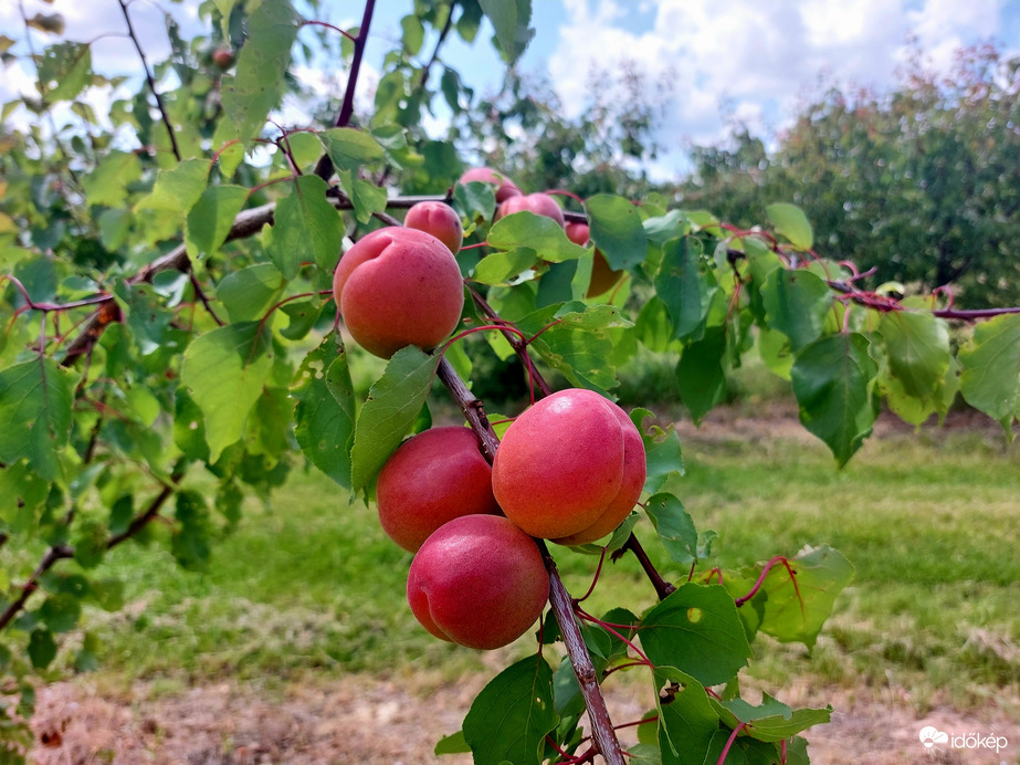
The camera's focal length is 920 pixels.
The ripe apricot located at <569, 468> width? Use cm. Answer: Somewhere near 4.9 centimeters.
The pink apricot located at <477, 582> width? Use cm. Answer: Somewhere near 4.6 centimeters.
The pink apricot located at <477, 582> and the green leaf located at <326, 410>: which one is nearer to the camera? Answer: the pink apricot
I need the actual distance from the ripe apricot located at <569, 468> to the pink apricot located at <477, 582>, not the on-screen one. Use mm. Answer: That's roughly 47 millimeters.
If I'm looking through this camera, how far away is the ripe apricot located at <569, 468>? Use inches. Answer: Roughly 11.4 inches from the viewpoint.
